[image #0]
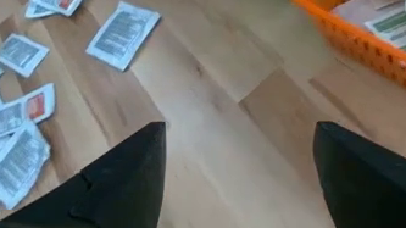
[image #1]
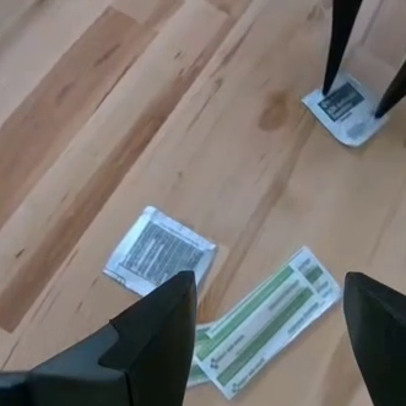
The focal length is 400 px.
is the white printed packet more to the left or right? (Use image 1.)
Right

